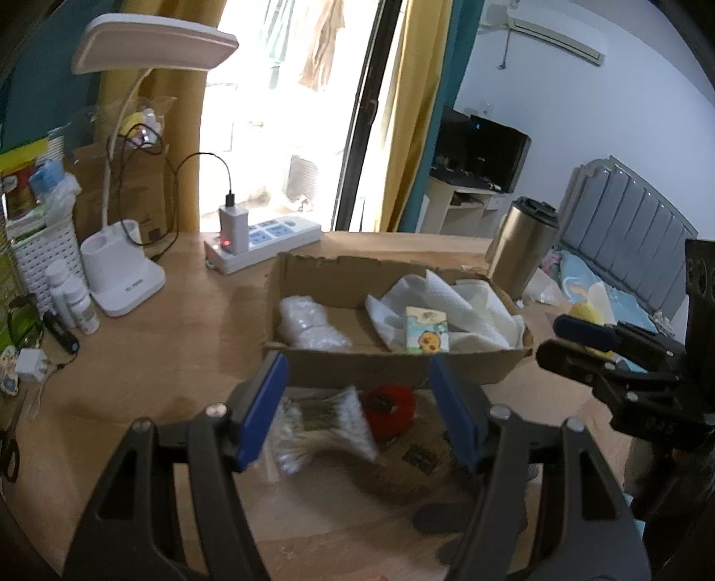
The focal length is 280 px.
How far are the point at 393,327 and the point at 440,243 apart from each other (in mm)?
326

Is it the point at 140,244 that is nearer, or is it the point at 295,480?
the point at 295,480

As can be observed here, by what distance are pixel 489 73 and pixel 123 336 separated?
8.099ft

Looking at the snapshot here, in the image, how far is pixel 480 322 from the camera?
0.271 m

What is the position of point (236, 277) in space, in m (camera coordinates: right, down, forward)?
(-0.158, -0.016, 0.343)

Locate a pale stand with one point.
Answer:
[460,209]

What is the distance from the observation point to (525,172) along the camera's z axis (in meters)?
1.655

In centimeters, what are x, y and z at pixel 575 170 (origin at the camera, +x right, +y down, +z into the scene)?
(165.0, -88.8, 140.2)

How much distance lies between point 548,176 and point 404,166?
1.431 meters

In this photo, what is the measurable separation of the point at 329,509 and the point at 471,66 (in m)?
2.497

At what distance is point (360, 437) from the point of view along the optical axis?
0.172 meters

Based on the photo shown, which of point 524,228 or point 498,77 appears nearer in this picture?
point 524,228

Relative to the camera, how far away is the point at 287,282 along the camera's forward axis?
0.295 metres

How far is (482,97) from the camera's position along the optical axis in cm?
155.2

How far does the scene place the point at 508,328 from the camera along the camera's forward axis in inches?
10.22

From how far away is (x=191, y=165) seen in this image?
0.409m

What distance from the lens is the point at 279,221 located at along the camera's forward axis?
17.20 inches

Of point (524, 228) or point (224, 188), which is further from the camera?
point (224, 188)
